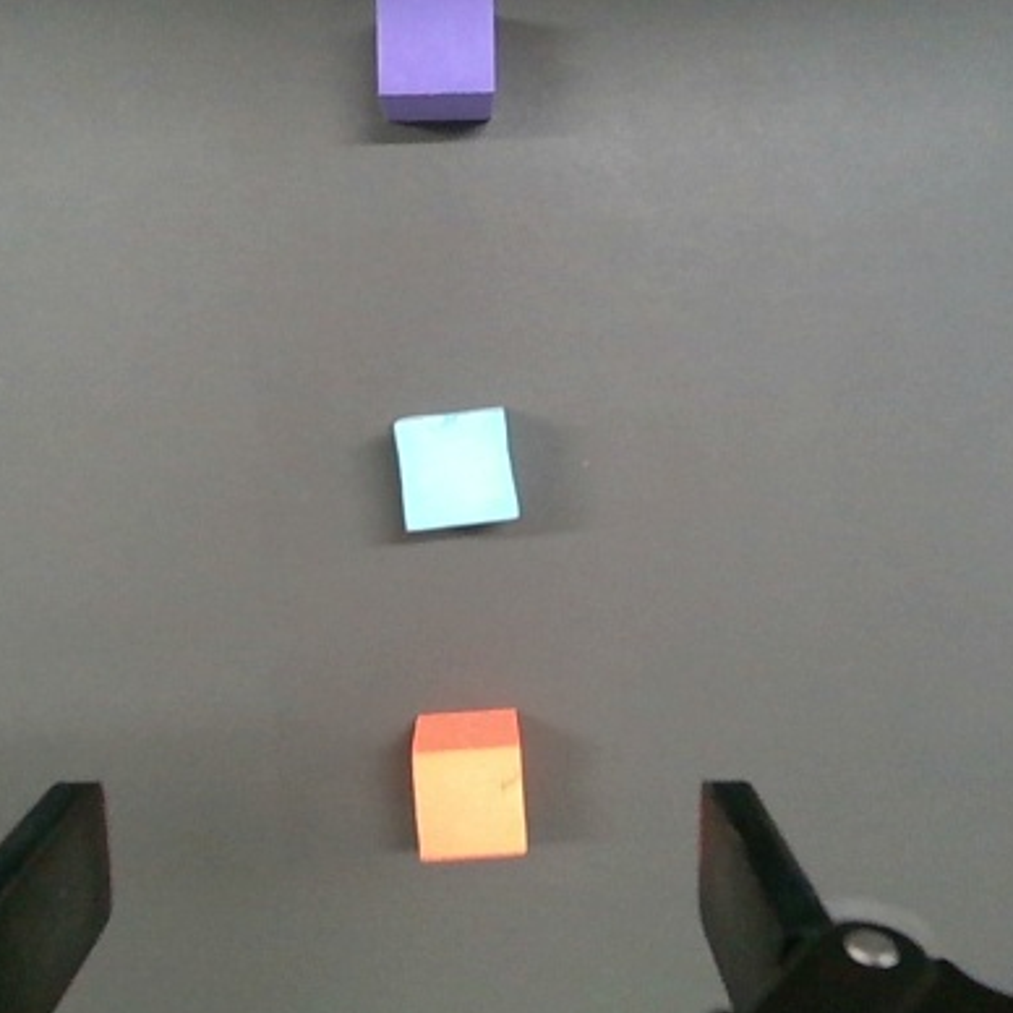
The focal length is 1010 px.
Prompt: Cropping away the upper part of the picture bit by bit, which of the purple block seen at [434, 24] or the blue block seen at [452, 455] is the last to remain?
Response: the blue block

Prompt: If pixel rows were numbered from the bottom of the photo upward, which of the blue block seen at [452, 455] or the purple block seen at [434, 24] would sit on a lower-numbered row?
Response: the blue block

